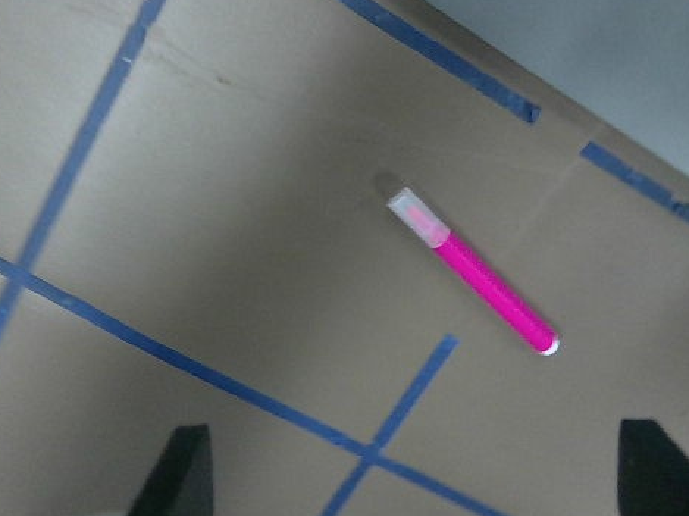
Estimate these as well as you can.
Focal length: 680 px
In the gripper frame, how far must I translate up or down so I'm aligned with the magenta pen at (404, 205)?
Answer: Up 1.0 in.
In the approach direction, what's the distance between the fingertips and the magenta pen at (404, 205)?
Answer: 9.5 in.
